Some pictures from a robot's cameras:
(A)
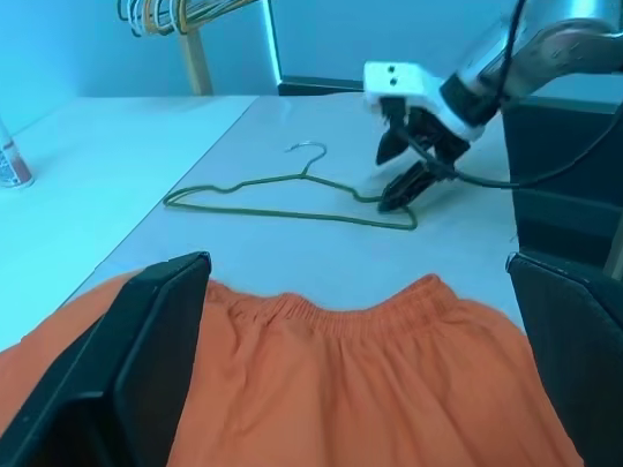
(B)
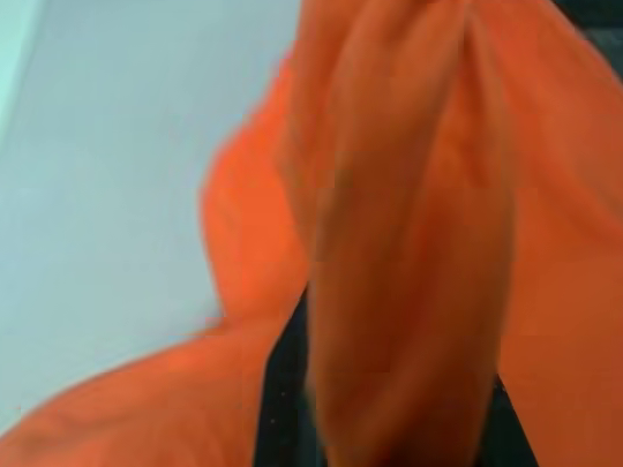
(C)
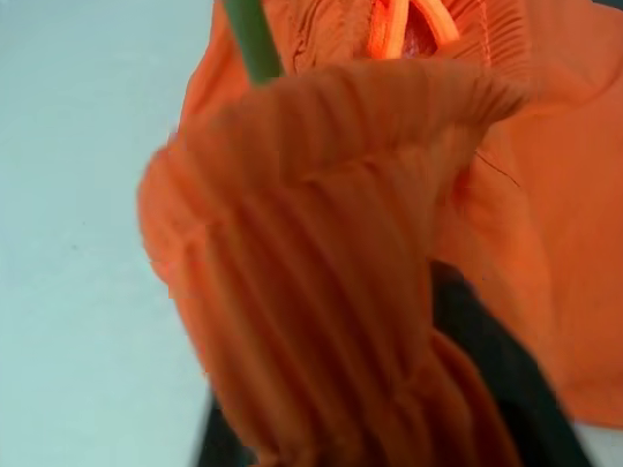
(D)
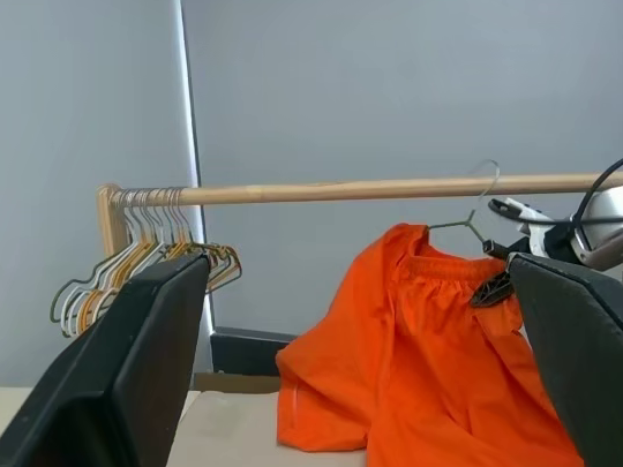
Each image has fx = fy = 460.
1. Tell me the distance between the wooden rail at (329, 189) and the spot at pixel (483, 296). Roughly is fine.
291 millimeters
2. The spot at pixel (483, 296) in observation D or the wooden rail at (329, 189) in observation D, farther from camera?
The wooden rail at (329, 189) in observation D
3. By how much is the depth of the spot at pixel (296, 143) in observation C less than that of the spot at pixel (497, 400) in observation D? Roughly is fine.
431 millimeters
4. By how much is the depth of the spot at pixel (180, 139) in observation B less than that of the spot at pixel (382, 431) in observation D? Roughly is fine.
203 millimeters
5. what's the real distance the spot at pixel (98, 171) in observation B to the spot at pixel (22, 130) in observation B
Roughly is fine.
108 millimeters
